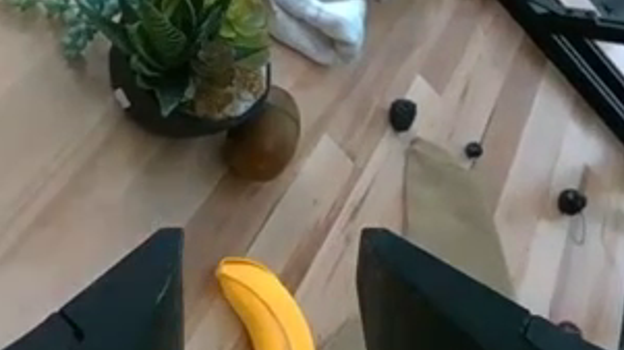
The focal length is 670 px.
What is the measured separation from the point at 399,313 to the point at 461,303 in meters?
0.012

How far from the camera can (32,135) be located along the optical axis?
14.70 inches

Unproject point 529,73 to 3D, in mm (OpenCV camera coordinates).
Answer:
(236, -113, 772)

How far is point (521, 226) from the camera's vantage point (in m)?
0.655

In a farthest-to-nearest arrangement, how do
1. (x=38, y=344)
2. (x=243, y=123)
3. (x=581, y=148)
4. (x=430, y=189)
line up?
(x=581, y=148)
(x=430, y=189)
(x=243, y=123)
(x=38, y=344)

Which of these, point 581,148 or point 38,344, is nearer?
point 38,344

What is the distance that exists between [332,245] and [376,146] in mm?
108

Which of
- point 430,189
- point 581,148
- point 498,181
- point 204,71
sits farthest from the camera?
point 581,148

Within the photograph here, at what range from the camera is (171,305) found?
3.32 inches

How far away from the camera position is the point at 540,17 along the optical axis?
2.583 ft

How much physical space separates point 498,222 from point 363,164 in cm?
16.3

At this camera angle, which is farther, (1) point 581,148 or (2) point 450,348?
(1) point 581,148

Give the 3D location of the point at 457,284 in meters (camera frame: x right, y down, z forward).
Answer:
(0.018, 0.014, 0.087)

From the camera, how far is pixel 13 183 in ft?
1.170

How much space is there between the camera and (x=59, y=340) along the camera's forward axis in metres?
0.065

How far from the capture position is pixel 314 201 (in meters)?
0.499

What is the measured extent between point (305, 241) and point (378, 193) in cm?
9.2

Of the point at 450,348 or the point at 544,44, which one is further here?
the point at 544,44

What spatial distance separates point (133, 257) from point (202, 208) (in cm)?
34.6

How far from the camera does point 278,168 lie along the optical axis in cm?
44.9

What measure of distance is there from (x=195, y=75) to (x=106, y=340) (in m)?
0.300

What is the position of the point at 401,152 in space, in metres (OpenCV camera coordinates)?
(0.073, -0.020, 0.582)

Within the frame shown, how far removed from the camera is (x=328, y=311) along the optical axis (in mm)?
472
